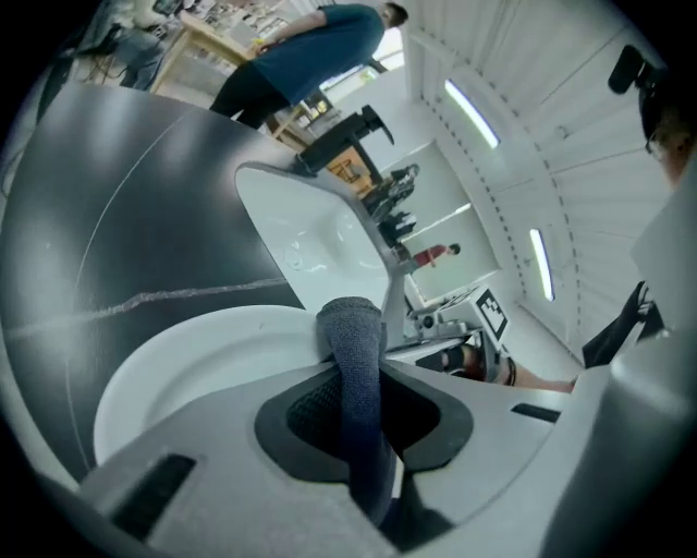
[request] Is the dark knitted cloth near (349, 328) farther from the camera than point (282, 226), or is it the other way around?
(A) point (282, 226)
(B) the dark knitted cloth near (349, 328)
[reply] A
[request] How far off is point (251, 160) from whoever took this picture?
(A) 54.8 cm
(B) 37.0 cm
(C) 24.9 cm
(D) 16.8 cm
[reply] D
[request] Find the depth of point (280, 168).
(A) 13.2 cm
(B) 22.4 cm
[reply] B
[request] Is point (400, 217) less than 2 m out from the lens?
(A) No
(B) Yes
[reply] A
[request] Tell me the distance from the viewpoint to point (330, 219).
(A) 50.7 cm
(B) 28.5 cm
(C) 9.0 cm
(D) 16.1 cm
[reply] A
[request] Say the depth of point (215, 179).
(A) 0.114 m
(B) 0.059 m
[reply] A
